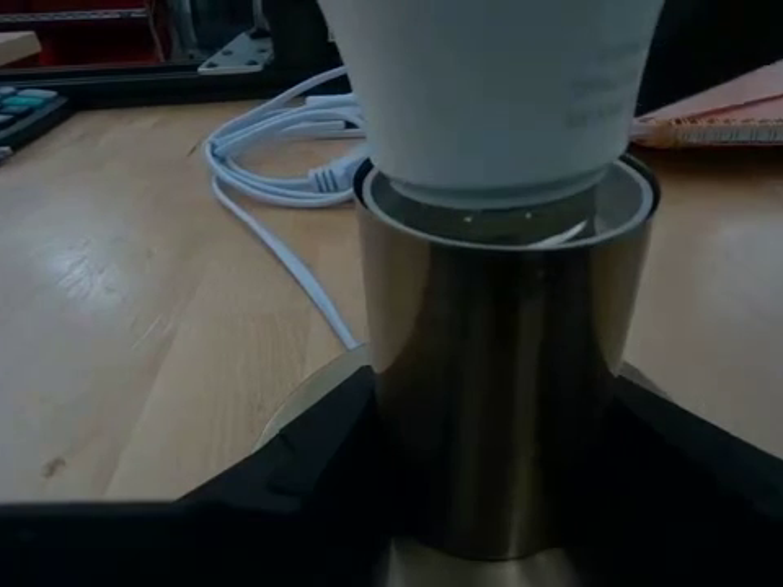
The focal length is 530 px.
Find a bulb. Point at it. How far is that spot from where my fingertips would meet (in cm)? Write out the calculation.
Where the fingertips would meet: pixel (484, 390), depth ≈ 11.0 cm
Bulb: pixel (498, 82), depth ≈ 5.2 cm
Ahead = object depth - fingertip depth = 5.2 - 11.0 = -5.8 cm
Right of the fingertips ≈ -0.4 cm
Down from the fingertips ≈ -4.0 cm
Distance = √(ahead² + right² + down²) = √((-5.8)² + (-0.4)² + (-4.0)²) = 7.1 cm
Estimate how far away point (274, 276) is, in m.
0.215
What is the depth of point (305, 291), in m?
0.206
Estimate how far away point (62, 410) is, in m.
0.157
